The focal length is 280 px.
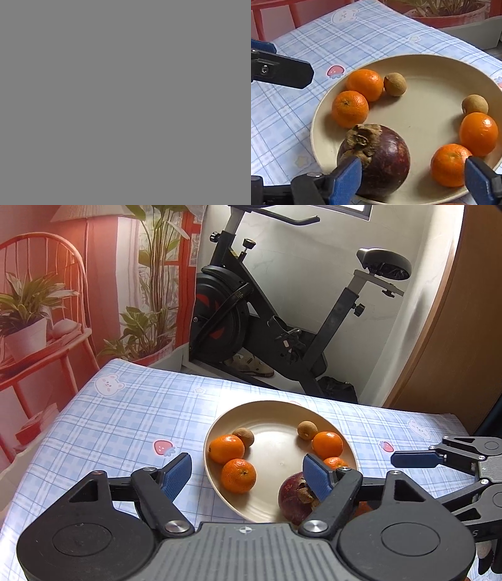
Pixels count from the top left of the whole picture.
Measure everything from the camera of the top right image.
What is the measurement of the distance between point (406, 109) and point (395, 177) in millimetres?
114

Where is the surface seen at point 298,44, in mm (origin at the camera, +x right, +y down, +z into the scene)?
(-132, -94, 455)

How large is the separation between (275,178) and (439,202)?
163 millimetres

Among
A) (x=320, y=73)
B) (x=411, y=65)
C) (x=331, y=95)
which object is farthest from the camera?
(x=320, y=73)

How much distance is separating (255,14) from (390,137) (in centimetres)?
78.7

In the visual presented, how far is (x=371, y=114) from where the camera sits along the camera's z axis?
301mm

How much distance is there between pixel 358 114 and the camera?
0.278 metres

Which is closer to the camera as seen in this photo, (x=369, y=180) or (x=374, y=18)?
(x=369, y=180)

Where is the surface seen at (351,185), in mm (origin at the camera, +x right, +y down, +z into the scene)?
(-11, 33, 111)

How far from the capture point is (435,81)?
320 mm

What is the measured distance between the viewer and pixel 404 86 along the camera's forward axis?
1.007 feet

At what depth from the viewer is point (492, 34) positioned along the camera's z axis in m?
1.068

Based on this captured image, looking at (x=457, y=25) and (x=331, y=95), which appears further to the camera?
(x=457, y=25)

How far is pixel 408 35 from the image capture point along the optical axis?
1.399 ft

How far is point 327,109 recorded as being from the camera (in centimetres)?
29.7

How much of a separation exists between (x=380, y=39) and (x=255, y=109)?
210 mm

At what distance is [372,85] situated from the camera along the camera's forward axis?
29.9cm
